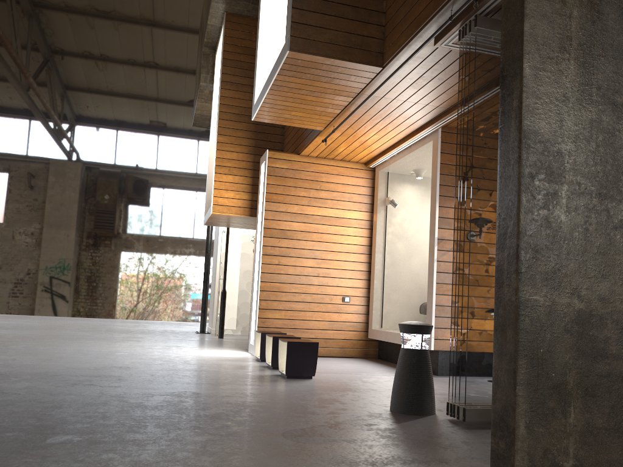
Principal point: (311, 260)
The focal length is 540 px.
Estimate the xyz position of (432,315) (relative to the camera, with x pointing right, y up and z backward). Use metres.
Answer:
(1.45, -0.66, -6.43)

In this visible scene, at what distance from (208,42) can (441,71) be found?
6669 mm

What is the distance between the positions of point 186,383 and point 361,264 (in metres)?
4.10

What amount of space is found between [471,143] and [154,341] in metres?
7.12

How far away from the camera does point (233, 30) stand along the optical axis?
9321 millimetres

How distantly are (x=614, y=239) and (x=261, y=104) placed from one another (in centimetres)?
478

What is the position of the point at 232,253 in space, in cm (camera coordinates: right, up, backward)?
(-177, 16, -1203)

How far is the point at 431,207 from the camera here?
6.65 m

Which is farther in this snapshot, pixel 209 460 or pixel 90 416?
pixel 90 416

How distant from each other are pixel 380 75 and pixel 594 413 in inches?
159

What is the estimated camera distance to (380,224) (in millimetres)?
8351

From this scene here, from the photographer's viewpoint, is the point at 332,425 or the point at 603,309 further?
the point at 332,425

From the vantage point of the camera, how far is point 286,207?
8155 mm

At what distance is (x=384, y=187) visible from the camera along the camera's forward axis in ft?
27.6

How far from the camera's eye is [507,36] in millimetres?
2204

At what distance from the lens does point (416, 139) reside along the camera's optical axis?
7009 mm

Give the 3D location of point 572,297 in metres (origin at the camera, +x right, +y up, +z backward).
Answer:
(1.00, -0.14, -2.08)

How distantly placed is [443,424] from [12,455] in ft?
8.62

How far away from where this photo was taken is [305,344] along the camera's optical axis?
223 inches

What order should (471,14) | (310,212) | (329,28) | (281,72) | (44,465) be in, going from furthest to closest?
(310,212) > (281,72) > (329,28) > (471,14) > (44,465)

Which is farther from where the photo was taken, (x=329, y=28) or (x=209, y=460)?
(x=329, y=28)

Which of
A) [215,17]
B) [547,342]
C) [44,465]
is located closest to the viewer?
[547,342]

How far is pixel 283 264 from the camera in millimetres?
8083
